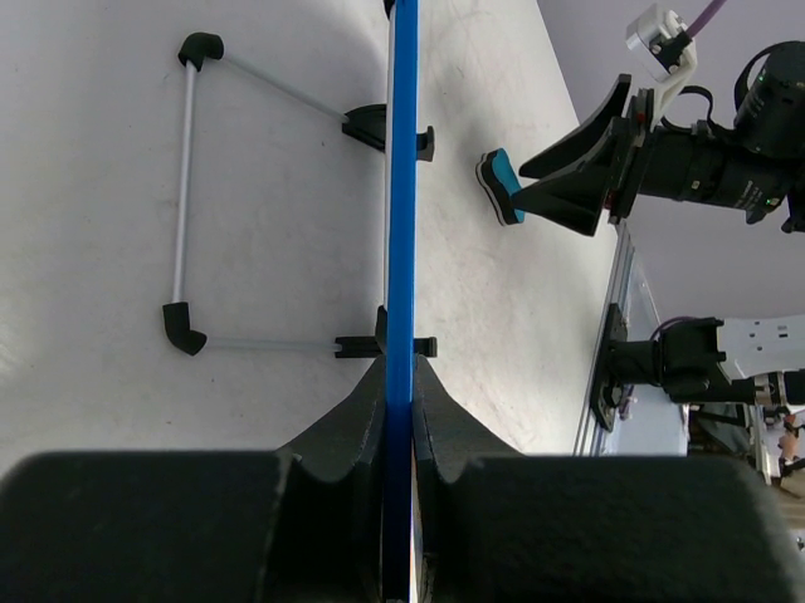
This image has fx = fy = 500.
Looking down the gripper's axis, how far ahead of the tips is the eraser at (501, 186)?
30.3cm
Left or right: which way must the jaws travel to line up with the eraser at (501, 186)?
right
